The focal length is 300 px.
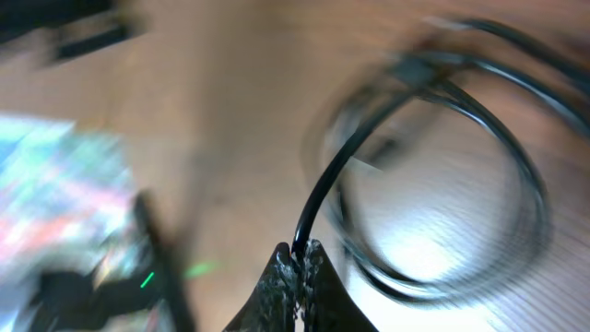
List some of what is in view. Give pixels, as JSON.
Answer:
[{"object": "black cable", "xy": [324, 180]}]

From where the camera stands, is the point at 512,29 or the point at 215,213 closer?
the point at 512,29

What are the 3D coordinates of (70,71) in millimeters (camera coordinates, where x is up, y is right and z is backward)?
(225, -537, -717)

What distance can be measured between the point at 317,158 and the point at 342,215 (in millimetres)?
51

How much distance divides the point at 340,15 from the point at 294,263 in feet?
0.700

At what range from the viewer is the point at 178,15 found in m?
0.515

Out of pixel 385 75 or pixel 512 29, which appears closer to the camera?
pixel 512 29

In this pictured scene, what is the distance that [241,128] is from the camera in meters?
0.336

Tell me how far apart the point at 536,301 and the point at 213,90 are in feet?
1.221

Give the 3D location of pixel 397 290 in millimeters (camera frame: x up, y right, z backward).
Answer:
(-78, 66, -186)

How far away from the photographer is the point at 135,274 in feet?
1.450

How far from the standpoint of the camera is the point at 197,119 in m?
0.427

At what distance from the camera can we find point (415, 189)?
18.1 centimetres

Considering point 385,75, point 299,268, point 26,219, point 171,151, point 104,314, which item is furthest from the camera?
point 26,219

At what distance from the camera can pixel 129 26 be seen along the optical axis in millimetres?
253

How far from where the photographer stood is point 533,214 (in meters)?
0.138

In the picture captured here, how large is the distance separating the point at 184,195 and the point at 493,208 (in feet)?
1.305

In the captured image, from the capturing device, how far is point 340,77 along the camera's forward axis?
0.230 metres
